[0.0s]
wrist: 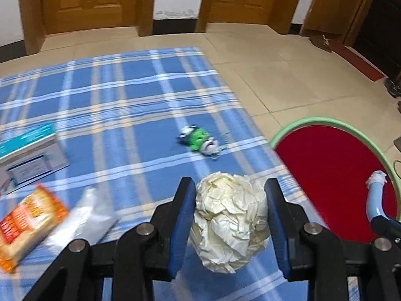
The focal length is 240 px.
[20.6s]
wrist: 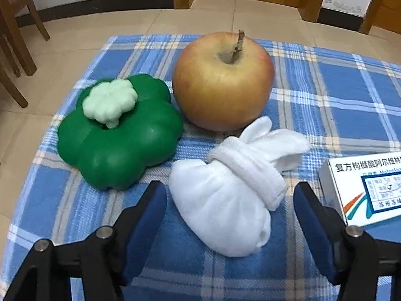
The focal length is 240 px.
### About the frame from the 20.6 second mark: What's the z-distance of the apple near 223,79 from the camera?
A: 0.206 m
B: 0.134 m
B

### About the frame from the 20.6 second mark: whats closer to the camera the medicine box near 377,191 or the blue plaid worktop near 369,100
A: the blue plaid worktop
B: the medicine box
B

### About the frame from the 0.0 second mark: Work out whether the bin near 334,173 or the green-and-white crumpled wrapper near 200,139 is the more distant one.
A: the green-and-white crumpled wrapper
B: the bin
B

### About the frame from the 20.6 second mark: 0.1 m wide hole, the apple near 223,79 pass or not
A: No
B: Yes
B

